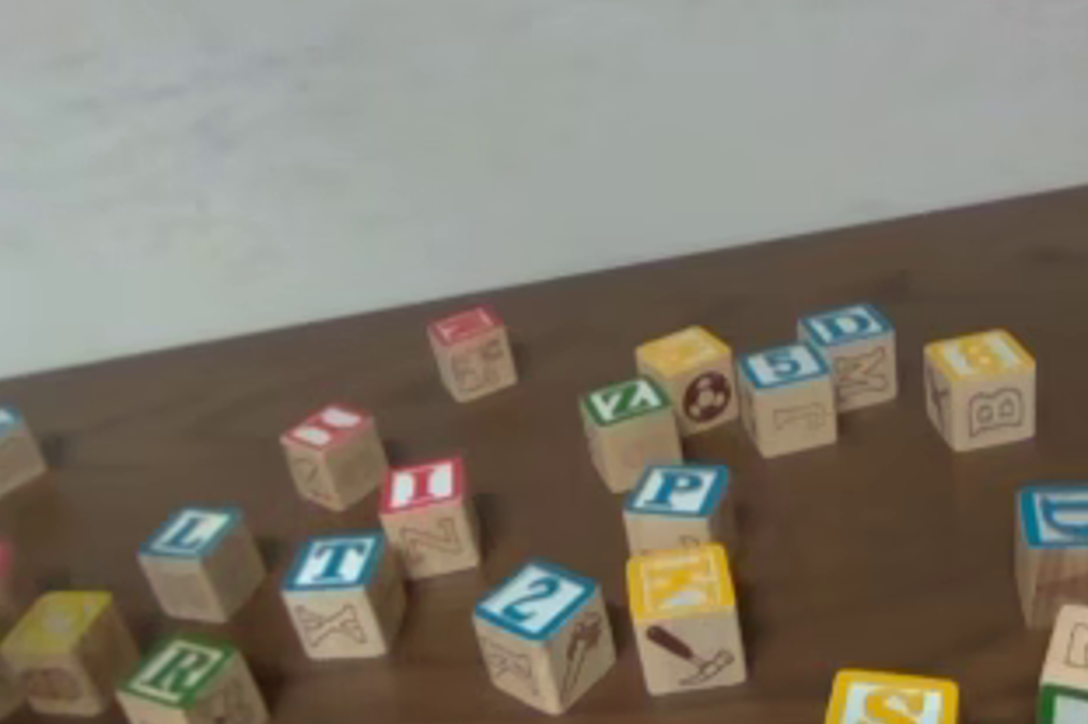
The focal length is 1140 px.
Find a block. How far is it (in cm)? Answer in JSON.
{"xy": [893, 711], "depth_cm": 27.8}
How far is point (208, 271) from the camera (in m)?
0.635
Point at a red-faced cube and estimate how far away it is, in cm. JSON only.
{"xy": [428, 515], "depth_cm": 40.2}
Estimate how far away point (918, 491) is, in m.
0.399
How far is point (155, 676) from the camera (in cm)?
35.1
